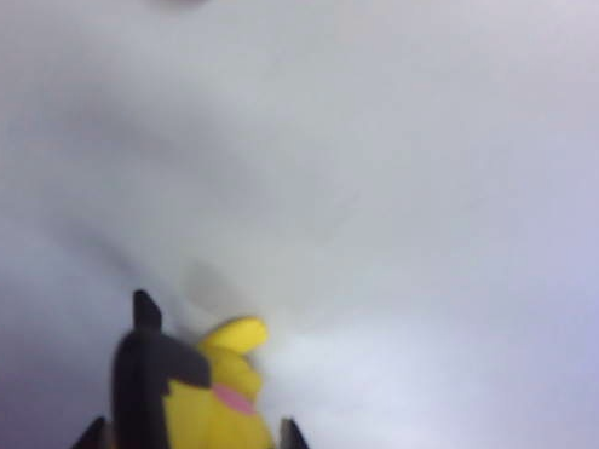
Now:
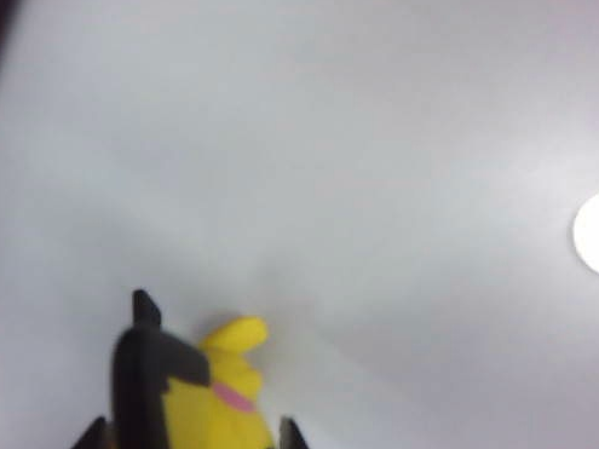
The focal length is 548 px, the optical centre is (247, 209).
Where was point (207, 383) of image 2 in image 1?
on the gripper
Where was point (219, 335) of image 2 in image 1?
moved
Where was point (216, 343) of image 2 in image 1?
moved
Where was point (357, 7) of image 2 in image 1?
out of view
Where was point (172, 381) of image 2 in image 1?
on the gripper
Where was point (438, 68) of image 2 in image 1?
out of view
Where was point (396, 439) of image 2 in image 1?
out of view
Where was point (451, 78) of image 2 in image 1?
out of view
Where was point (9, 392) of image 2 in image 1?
out of view
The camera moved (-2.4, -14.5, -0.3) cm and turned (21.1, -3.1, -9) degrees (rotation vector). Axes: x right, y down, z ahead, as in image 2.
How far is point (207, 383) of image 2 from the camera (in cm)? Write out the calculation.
Same point in image 1: it moves with the camera, so can't triangulate
Depth by eye ≈ 9.1 cm
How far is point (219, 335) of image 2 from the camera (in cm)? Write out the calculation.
Same point in image 1: it moved, so can't triangulate
Depth by eye ≈ 11.9 cm
